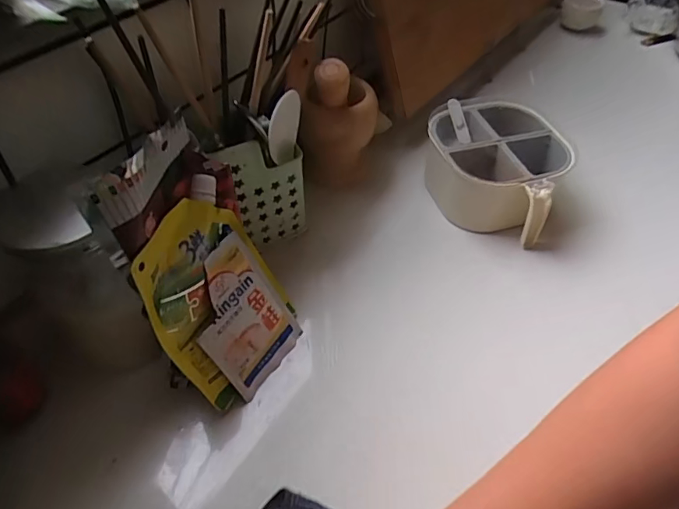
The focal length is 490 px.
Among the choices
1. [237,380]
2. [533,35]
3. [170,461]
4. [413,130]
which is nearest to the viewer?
[237,380]

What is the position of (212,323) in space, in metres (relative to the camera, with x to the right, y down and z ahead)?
(-0.106, 0.058, 0.413)

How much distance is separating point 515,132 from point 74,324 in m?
0.50

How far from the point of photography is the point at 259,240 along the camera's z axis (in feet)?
1.76

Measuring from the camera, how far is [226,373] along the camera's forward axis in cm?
41.9

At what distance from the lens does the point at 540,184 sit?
1.683ft

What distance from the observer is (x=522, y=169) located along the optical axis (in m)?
0.53

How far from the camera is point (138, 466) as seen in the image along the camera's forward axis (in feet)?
1.58

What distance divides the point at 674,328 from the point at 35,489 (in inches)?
19.93

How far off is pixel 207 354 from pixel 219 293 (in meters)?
0.05

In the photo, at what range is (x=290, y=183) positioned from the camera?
51.1 centimetres

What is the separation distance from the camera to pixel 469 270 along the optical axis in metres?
0.56

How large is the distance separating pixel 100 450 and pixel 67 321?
142mm

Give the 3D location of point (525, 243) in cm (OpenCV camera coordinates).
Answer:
(21.0, -1.3, 55.6)

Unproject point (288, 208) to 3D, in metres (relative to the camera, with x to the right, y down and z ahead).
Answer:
(-0.055, -0.050, 0.533)

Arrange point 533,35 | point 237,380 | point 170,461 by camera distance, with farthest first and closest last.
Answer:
point 533,35
point 170,461
point 237,380

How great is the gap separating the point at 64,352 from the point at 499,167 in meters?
0.47

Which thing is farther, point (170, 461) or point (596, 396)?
point (170, 461)

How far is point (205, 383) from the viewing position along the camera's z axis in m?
0.41

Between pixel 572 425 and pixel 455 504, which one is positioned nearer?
pixel 572 425

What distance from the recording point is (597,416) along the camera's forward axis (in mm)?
284

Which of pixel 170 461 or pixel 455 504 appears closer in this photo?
pixel 455 504

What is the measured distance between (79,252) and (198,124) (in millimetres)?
150
